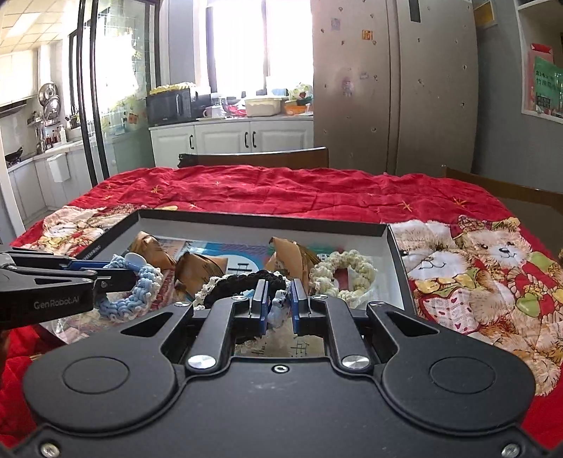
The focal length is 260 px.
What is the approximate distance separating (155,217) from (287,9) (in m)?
2.21

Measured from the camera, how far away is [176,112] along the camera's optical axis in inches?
71.67

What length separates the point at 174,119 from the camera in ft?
6.11

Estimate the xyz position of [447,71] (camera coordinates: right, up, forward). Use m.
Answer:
(0.856, 0.769, 0.977)

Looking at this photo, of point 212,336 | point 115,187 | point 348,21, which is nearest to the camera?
point 212,336

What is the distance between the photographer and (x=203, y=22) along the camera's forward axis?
1.81 meters

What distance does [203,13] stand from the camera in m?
1.77

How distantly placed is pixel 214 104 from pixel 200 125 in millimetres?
327

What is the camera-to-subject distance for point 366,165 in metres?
1.31

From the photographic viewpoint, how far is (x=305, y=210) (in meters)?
0.39

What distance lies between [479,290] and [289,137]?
1.64m

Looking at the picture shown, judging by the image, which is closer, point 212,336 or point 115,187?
point 212,336

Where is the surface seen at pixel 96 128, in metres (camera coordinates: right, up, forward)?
(-1.325, 0.674, 1.461)

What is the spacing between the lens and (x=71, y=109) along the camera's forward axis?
2.54m

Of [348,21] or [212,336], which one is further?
[348,21]

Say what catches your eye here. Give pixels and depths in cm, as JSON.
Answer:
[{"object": "cream scrunchie", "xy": [347, 273], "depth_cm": 24.3}]

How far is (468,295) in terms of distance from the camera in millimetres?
192

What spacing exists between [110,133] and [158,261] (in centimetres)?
200.3
